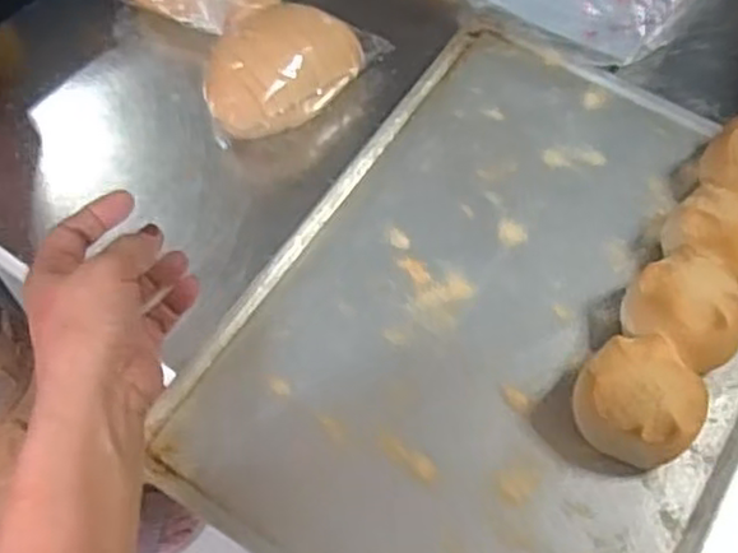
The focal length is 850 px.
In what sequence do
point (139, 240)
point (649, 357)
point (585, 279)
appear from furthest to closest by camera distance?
point (585, 279), point (649, 357), point (139, 240)

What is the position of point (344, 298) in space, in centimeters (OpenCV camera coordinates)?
(-1.7, 1.5, 59.0)

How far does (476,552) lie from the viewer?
20.30 inches

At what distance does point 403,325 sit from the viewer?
583 millimetres

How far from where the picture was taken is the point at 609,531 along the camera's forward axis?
51.3cm

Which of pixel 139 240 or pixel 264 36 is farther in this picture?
pixel 264 36

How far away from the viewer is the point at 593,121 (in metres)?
0.66

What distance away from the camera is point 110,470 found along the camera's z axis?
0.37 metres

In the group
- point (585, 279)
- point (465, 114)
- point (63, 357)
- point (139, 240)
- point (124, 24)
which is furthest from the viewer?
point (124, 24)

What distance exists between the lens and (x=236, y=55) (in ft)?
2.02

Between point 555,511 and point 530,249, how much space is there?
0.612 feet

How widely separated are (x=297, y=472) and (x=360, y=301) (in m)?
0.12

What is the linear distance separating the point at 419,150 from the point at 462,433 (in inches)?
8.67

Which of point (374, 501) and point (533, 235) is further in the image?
point (533, 235)

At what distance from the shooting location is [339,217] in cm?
61.7

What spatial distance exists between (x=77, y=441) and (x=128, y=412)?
0.098ft

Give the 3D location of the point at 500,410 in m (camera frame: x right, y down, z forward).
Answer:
(0.085, 0.087, 0.552)

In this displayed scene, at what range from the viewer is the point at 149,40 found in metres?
0.72

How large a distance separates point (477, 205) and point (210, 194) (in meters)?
0.20

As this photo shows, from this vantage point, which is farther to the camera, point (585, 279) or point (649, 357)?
point (585, 279)

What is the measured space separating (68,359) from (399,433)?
0.787 feet

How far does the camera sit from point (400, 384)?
0.56 metres

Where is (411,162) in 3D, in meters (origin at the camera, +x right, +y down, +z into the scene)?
(0.032, -0.086, 0.640)
